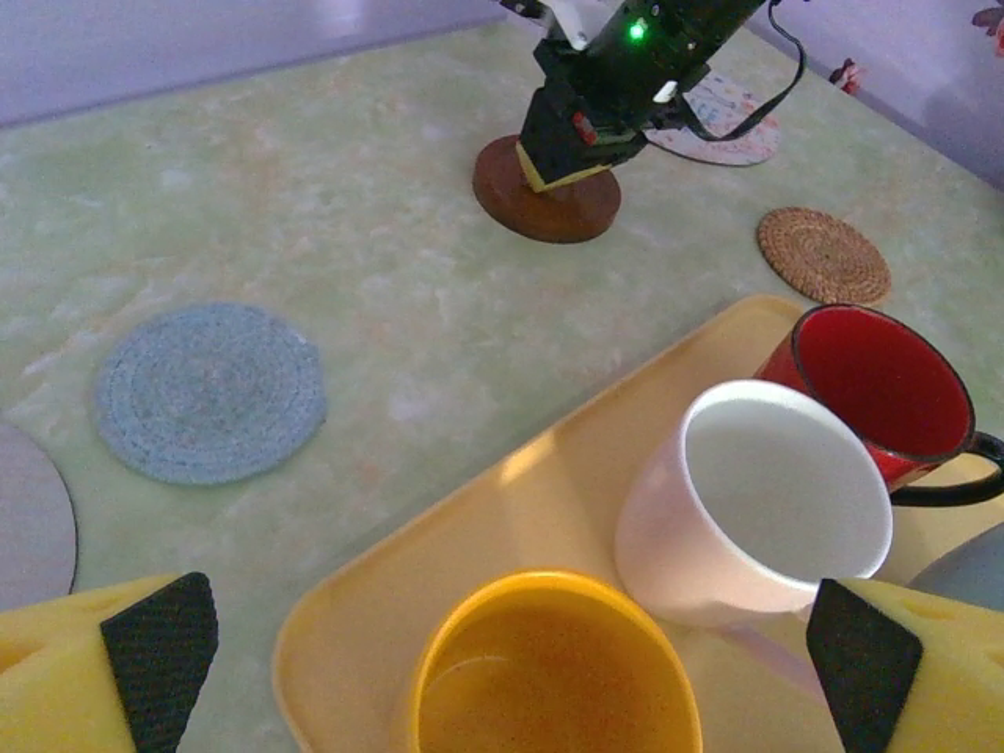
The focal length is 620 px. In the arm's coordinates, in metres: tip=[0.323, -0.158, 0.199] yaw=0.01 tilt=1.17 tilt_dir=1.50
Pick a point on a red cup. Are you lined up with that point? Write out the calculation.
Red cup: pixel (879, 385)
Where the gripper would land if lowered straight down: (427, 726)
Offset right in the image ≈ 0.222 m
Offset up in the image ≈ 0.161 m
Image right, in the arm's axes = (cos(yaw), sin(yaw)) = (cos(0.01), sin(0.01)) = (1.000, 0.010)
Image up, in the arm's axes = (-sin(yaw), cos(yaw)) = (-0.010, 1.000)
Move = offset right × image right + offset up × image up = 0.222 × (1.000, 0.010) + 0.161 × (-0.010, 1.000) = (0.220, 0.163) m
Target = tip + move = (0.323, -0.158) + (0.220, 0.163) = (0.543, 0.005) m
Distance to move = √(0.220² + 0.163²) = 0.274 m
Lined up (within 0.02 m)? 0.274 ≥ 0.02, so no
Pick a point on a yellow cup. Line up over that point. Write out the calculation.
Yellow cup: pixel (552, 667)
Where the gripper would land if lowered straight down: (427, 726)
Offset right in the image ≈ 0.046 m
Offset up in the image ≈ 0.021 m
Image right, in the arm's axes = (cos(yaw), sin(yaw)) = (cos(0.01), sin(0.01)) = (1.000, 0.010)
Image up, in the arm's axes = (-sin(yaw), cos(yaw)) = (-0.010, 1.000)
Move = offset right × image right + offset up × image up = 0.046 × (1.000, 0.010) + 0.021 × (-0.010, 1.000) = (0.046, 0.021) m
Target = tip + move = (0.323, -0.158) + (0.046, 0.021) = (0.369, -0.137) m
Distance to move = √(0.046² + 0.021²) = 0.051 m
Lined up to begin with (within 0.02 m)? 0.051 ≥ 0.02, so no
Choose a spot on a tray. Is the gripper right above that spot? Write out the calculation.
Tray: pixel (534, 502)
Where the gripper would land if lowered straight down: (427, 726)
Offset right in the image ≈ 0.044 m
Offset up in the image ≈ 0.100 m
Image right, in the arm's axes = (cos(yaw), sin(yaw)) = (cos(0.01), sin(0.01)) = (1.000, 0.010)
Image up, in the arm's axes = (-sin(yaw), cos(yaw)) = (-0.010, 1.000)
Move = offset right × image right + offset up × image up = 0.044 × (1.000, 0.010) + 0.100 × (-0.010, 1.000) = (0.043, 0.100) m
Target = tip + move = (0.323, -0.158) + (0.043, 0.100) = (0.366, -0.058) m
Distance to move = √(0.043² + 0.100²) = 0.109 m
Lined up (within 0.02 m)? 0.109 ≥ 0.02, so no
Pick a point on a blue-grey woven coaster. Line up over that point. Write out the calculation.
Blue-grey woven coaster: pixel (209, 392)
Where the gripper would land if lowered straight down: (427, 726)
Offset right in the image ≈ -0.120 m
Offset up in the image ≈ 0.139 m
Image right, in the arm's axes = (cos(yaw), sin(yaw)) = (cos(0.01), sin(0.01)) = (1.000, 0.010)
Image up, in the arm's axes = (-sin(yaw), cos(yaw)) = (-0.010, 1.000)
Move = offset right × image right + offset up × image up = -0.120 × (1.000, 0.010) + 0.139 × (-0.010, 1.000) = (-0.121, 0.138) m
Target = tip + move = (0.323, -0.158) + (-0.121, 0.138) = (0.202, -0.020) m
Distance to move = √((-0.121)² + 0.138²) = 0.184 m
Lined up to begin with (within 0.02 m)? 0.184 ≥ 0.02, so no
